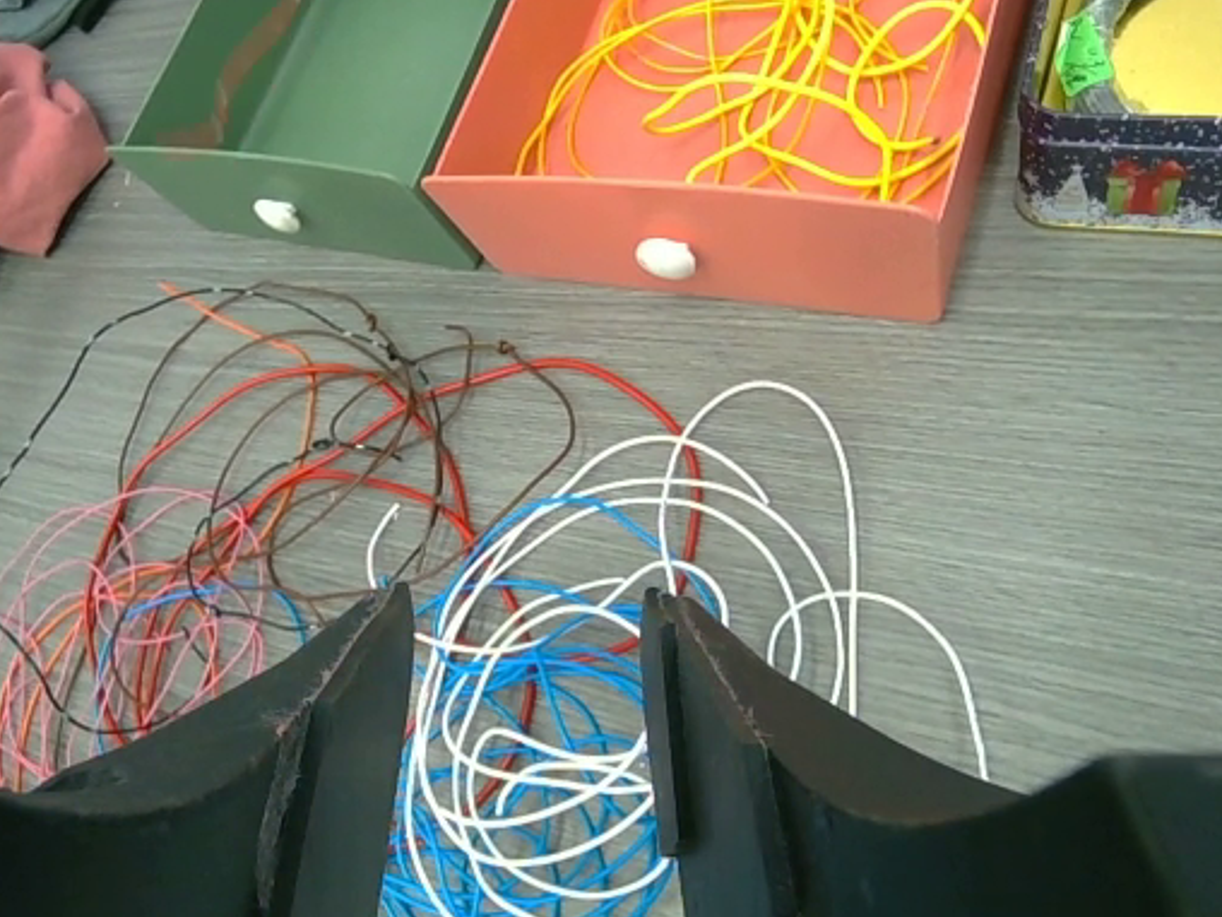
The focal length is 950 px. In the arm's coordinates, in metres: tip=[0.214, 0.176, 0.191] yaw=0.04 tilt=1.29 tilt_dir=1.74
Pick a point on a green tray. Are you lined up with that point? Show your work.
Green tray: at (309, 92)
Where the gripper would land if lowered straight down: (770, 758)
Offset right in the image: about -0.209 m
Offset up in the image: about 0.351 m
Image right, in the arm's axes = (cos(yaw), sin(yaw)) = (cos(0.04), sin(0.04)) = (0.999, 0.040)
Image up, in the arm's axes = (-sin(yaw), cos(yaw)) = (-0.040, 0.999)
Move = offset right * image right + offset up * image up = -0.209 * (0.999, 0.040) + 0.351 * (-0.040, 0.999) = (-0.223, 0.342) m
Target = tip + move = (0.214, 0.176) + (-0.223, 0.342) = (-0.009, 0.518) m
Distance to move = sqrt((-0.223)^2 + 0.342^2) = 0.408 m
Lined up (within 0.02 m)? 0.408 >= 0.02, so no
